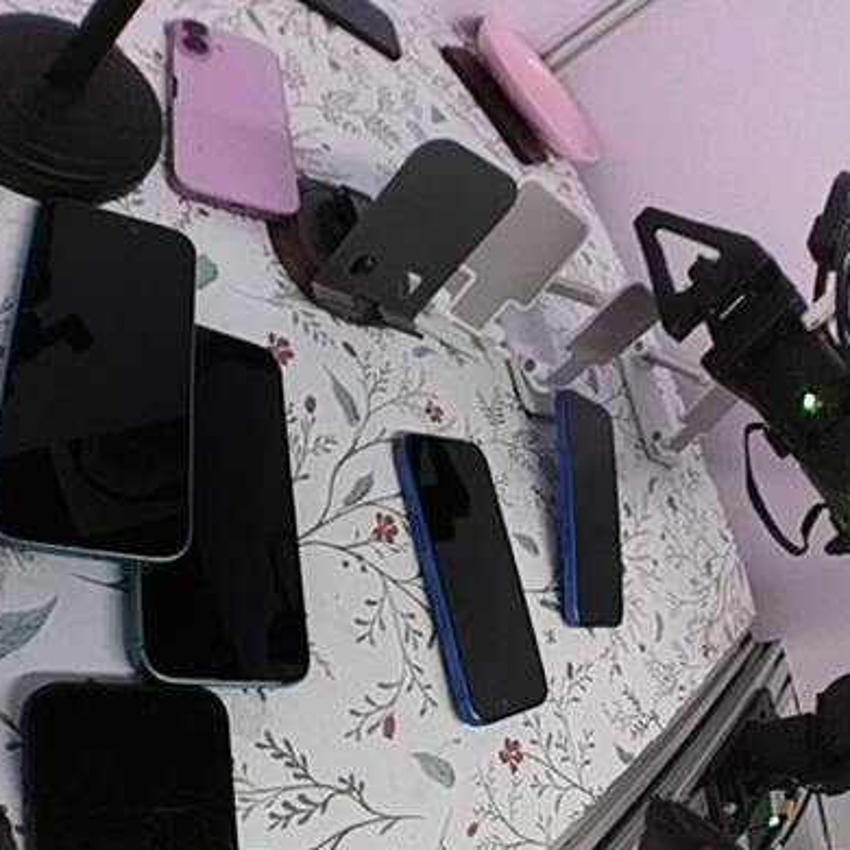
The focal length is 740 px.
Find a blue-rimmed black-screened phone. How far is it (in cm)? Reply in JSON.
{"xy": [487, 630], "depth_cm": 35.4}
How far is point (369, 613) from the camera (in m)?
0.317
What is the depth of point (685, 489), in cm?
63.2
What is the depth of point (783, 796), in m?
0.545
